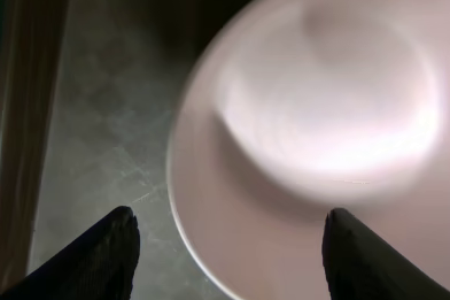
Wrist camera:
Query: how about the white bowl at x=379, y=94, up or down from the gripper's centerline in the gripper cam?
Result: Up
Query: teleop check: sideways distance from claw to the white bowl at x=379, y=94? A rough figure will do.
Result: 6 cm right
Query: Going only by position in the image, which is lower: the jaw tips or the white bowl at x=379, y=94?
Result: The jaw tips
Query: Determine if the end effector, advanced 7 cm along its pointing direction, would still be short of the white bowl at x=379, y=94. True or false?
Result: False
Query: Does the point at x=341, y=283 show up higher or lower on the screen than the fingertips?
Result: Lower
